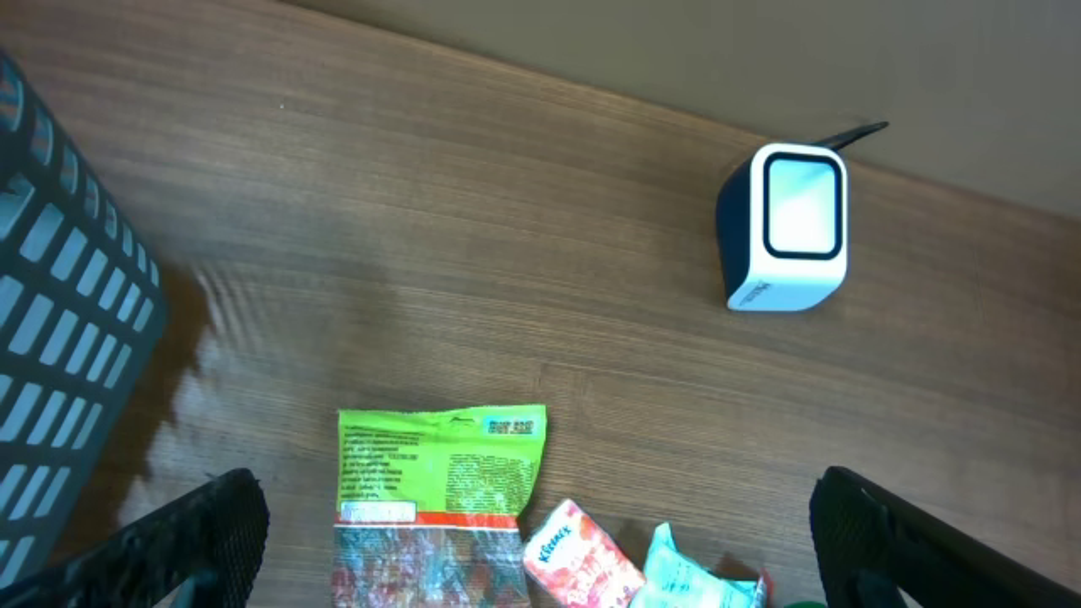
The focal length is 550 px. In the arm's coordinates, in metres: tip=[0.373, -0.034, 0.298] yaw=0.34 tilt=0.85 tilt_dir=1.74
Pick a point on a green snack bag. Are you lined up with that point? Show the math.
Green snack bag: pixel (443, 490)
Where the gripper would land if it went straight down: (456, 513)
Gap right in the image ≈ -0.009 m
Gap up in the image ≈ 0.014 m
Image right, in the arm's axes = (cos(yaw), sin(yaw)) = (cos(0.34), sin(0.34)) = (0.943, 0.333)
Image up, in the arm's axes = (-sin(yaw), cos(yaw)) = (-0.333, 0.943)
Move = gap right · image right + gap up · image up = -0.009 · (0.943, 0.333) + 0.014 · (-0.333, 0.943) = (-0.013, 0.010) m
Goal = tip + move = (0.373, -0.034) + (-0.013, 0.010) = (0.360, -0.024) m
Length of the move = √((-0.013)² + 0.010²) = 0.016 m
Lined up (within 0.02 m)? 0.016 < 0.02, so yes
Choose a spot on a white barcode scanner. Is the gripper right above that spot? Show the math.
White barcode scanner: pixel (786, 228)
Where the gripper would land if it went straight down: (456, 513)
Gap right in the image ≈ 0.242 m
Gap up in the image ≈ 0.213 m
Image right, in the arm's axes = (cos(yaw), sin(yaw)) = (cos(0.34), sin(0.34)) = (0.943, 0.333)
Image up, in the arm's axes = (-sin(yaw), cos(yaw)) = (-0.333, 0.943)
Move = gap right · image right + gap up · image up = 0.242 · (0.943, 0.333) + 0.213 · (-0.333, 0.943) = (0.157, 0.281) m
Goal = tip + move = (0.373, -0.034) + (0.157, 0.281) = (0.530, 0.247) m
Length of the move = √(0.157² + 0.281²) = 0.322 m
Lined up (within 0.02 m)? 0.322 ≥ 0.02, so no
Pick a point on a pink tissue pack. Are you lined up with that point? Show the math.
Pink tissue pack: pixel (580, 558)
Where the gripper would land if it went straight down: (456, 513)
Gap right in the image ≈ 0.082 m
Gap up in the image ≈ -0.026 m
Image right, in the arm's axes = (cos(yaw), sin(yaw)) = (cos(0.34), sin(0.34)) = (0.943, 0.333)
Image up, in the arm's axes = (-sin(yaw), cos(yaw)) = (-0.333, 0.943)
Move = gap right · image right + gap up · image up = 0.082 · (0.943, 0.333) + (-0.026) · (-0.333, 0.943) = (0.086, 0.003) m
Goal = tip + move = (0.373, -0.034) + (0.086, 0.003) = (0.459, -0.031) m
Length of the move = √(0.086² + 0.003²) = 0.086 m
Lined up (within 0.02 m)? 0.086 ≥ 0.02, so no
